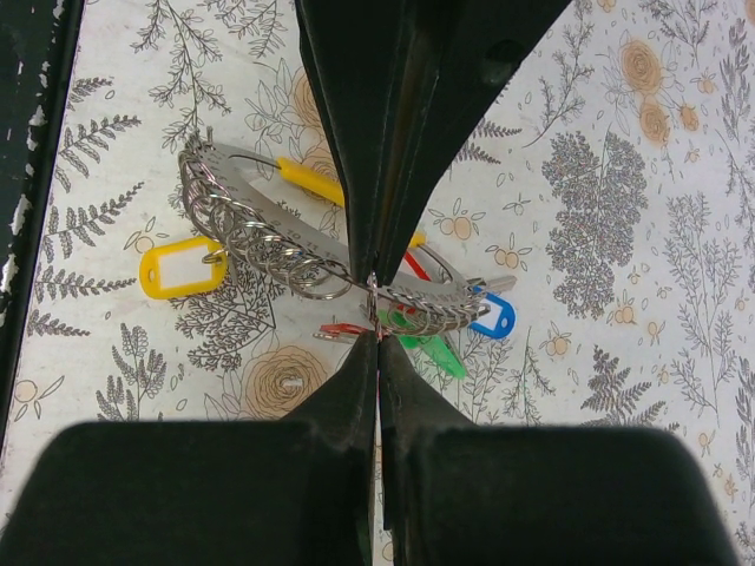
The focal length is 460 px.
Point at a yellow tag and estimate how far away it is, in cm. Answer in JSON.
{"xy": [174, 271], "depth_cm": 18.8}
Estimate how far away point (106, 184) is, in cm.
19.6
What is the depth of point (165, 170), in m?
0.205
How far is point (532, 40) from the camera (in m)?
0.083
